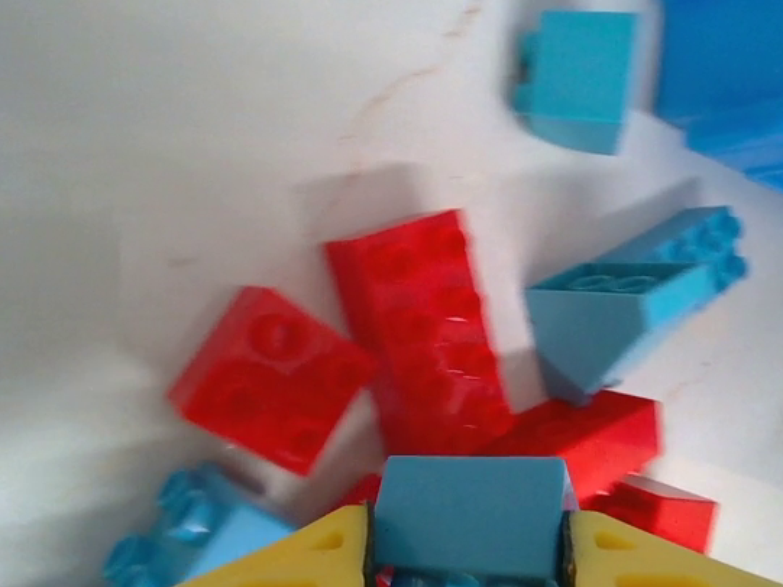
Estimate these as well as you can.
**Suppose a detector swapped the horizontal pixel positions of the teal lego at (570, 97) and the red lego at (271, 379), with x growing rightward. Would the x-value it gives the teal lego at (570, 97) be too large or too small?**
too small

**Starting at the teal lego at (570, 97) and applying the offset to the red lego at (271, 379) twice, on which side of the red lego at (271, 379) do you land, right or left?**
left

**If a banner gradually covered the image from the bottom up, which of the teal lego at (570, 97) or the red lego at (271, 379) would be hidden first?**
the red lego

